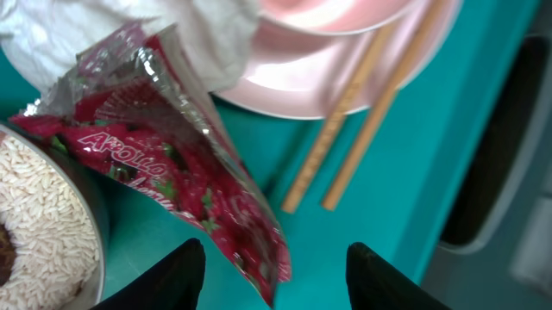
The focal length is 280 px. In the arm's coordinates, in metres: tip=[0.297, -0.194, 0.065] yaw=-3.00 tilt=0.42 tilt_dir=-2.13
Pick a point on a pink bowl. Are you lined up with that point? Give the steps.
Pink bowl: at (321, 17)
Going straight down, the gripper lands at: (256, 224)
Offset right in the image ≈ 0.044 m
Offset up in the image ≈ 0.102 m
Image right, in the arm's axes = (cos(yaw), sin(yaw)) = (cos(-3.00), sin(-3.00)) = (-0.990, -0.141)
Image up, in the arm's axes = (-sin(yaw), cos(yaw)) = (0.141, -0.990)
Move = offset right × image right + offset up × image up = 0.044 × (-0.990, -0.141) + 0.102 × (0.141, -0.990) = (-0.029, -0.107) m
Goal = tip + move = (0.297, -0.194) + (-0.029, -0.107) = (0.268, -0.301) m
Distance to move = √((-0.029)² + (-0.107)²) = 0.111 m
Lined up (within 0.02 m)? 0.111 ≥ 0.02, so no
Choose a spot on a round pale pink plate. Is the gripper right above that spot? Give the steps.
Round pale pink plate: at (302, 64)
Going straight down, the gripper lands at: (256, 224)
Offset right in the image ≈ 0.033 m
Offset up in the image ≈ 0.076 m
Image right, in the arm's axes = (cos(yaw), sin(yaw)) = (cos(-3.00), sin(-3.00)) = (-0.990, -0.141)
Image up, in the arm's axes = (-sin(yaw), cos(yaw)) = (0.141, -0.990)
Move = offset right × image right + offset up × image up = 0.033 × (-0.990, -0.141) + 0.076 × (0.141, -0.990) = (-0.022, -0.080) m
Goal = tip + move = (0.297, -0.194) + (-0.022, -0.080) = (0.275, -0.274) m
Distance to move = √((-0.022)² + (-0.080)²) = 0.083 m
Lined up (within 0.02 m)? 0.083 ≥ 0.02, so no
